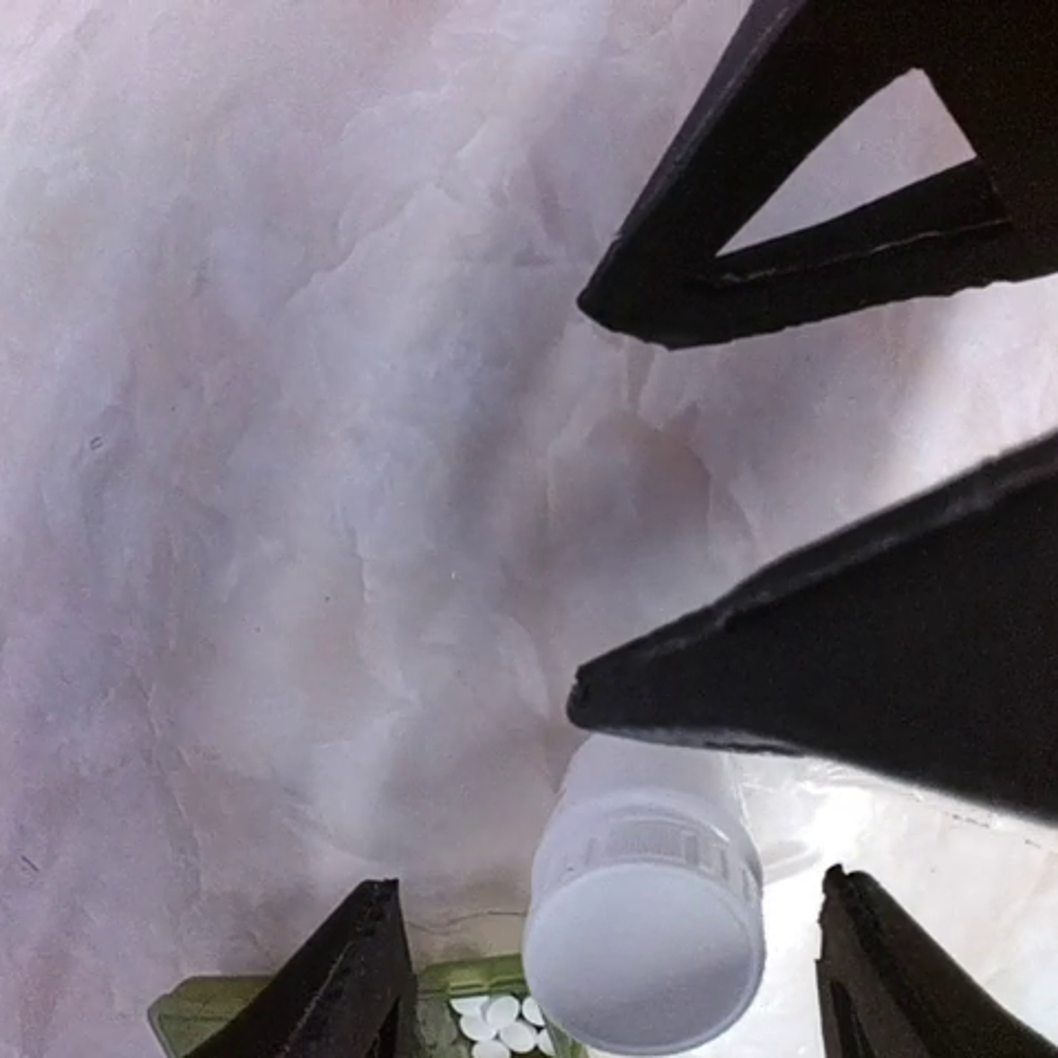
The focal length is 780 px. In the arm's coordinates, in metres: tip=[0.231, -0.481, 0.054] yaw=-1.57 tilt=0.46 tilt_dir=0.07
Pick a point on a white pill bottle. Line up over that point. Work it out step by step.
White pill bottle: pixel (642, 935)
Spot straight below the gripper: (613, 915)
Offset right in the image ≈ 0.004 m
Offset up in the image ≈ 0.006 m, after correcting for the viewing angle (in raw pixels, the point is below the landing spot)
Image right, in the arm's axes = (cos(yaw), sin(yaw)) = (cos(-1.57), sin(-1.57)) = (0.001, -1.000)
Image up, in the arm's axes = (-sin(yaw), cos(yaw)) = (1.000, 0.001)
Move = offset right × image right + offset up × image up = 0.004 × (0.001, -1.000) + 0.006 × (1.000, 0.001) = (0.006, -0.004) m
Goal = tip + move = (0.231, -0.481) + (0.006, -0.004) = (0.237, -0.485) m
Distance to move = √(0.006² + (-0.004)²) = 0.007 m
Lined up before the move (within 0.02 m)? 0.007 < 0.02, so yes
